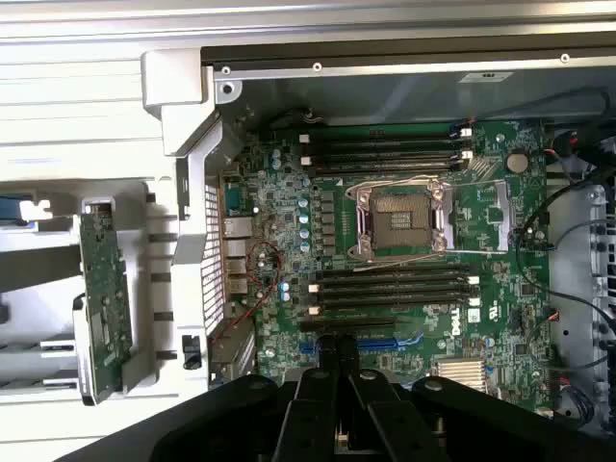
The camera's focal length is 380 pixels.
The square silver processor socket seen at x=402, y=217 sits 358 millimeters from the camera.
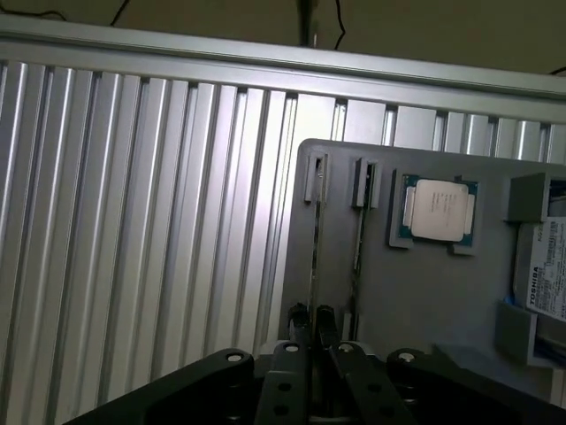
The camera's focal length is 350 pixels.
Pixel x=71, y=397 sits 270 millimeters from the camera.
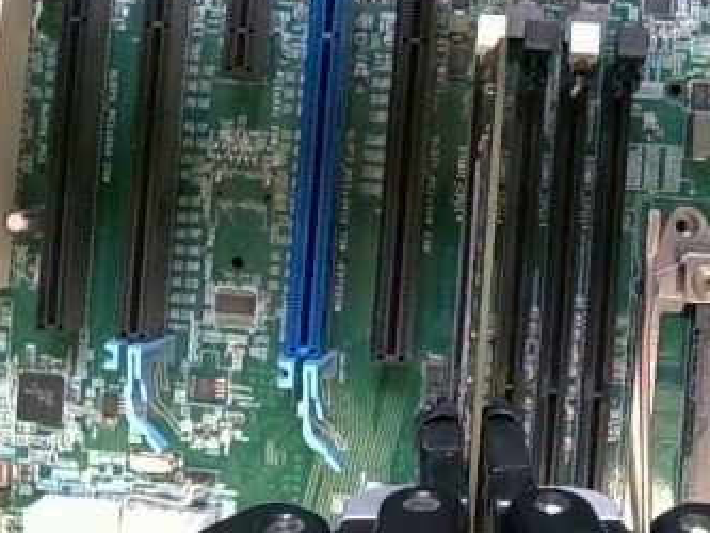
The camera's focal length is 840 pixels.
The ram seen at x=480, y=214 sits 200 millimeters from the camera.
